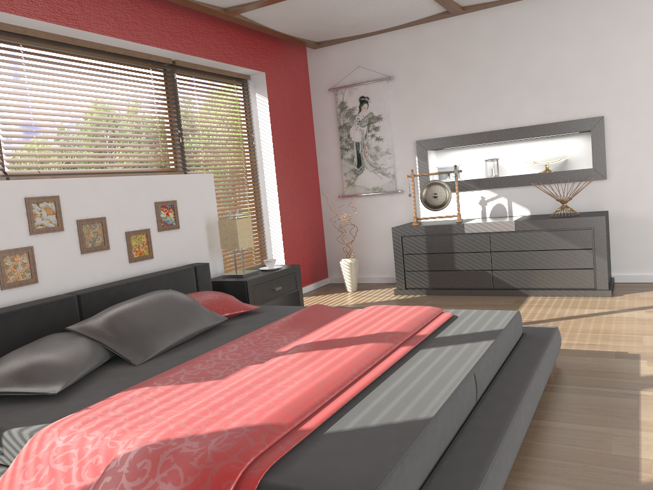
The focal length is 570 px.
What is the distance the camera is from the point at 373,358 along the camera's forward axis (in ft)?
6.99

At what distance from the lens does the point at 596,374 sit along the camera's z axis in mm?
2704

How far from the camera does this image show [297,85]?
5621mm

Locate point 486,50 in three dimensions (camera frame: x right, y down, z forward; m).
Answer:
(1.40, -1.70, 4.96)

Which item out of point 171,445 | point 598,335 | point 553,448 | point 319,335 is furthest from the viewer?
point 598,335

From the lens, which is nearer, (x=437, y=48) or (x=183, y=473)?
(x=183, y=473)

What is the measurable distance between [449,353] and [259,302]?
2041mm

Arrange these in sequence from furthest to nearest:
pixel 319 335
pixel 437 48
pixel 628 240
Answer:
pixel 437 48, pixel 628 240, pixel 319 335

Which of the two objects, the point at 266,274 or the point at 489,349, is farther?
the point at 266,274

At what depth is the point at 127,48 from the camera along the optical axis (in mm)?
3931

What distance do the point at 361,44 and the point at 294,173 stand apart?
1414mm

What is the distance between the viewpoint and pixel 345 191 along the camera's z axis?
19.0 feet

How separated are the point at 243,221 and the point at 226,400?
96.1 inches

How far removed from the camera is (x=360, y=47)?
5516 mm

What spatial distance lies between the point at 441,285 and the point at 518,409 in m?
2.93

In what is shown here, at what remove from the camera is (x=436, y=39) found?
5.15 metres

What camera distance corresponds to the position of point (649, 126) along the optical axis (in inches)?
175

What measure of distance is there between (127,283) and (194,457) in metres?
2.07

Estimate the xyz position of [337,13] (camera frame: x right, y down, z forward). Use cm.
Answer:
(8, -177, 433)

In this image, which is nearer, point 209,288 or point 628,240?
point 209,288

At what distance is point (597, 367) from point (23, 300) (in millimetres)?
2950

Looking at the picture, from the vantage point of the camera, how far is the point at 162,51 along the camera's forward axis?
4.12 meters

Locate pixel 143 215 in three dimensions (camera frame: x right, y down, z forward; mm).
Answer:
(-1197, -189, 3693)
